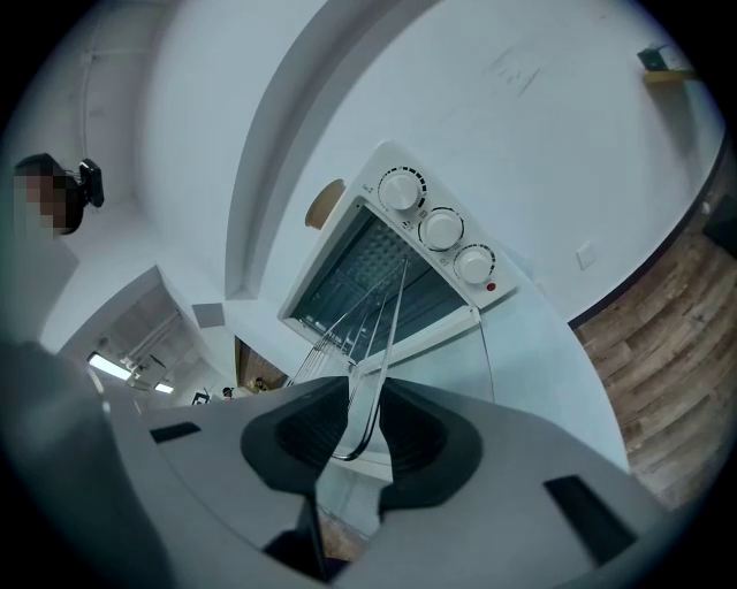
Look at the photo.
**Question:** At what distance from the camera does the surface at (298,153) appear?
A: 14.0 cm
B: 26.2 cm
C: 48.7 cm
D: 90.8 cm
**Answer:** C

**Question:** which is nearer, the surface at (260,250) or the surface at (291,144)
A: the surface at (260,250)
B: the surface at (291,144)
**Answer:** B

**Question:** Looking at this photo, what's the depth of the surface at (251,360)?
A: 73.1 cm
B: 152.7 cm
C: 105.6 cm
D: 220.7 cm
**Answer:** D

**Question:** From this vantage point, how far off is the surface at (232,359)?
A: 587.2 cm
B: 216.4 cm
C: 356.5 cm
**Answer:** B

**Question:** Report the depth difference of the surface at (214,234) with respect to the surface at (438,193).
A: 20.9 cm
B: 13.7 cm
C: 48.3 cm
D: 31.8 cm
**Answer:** C

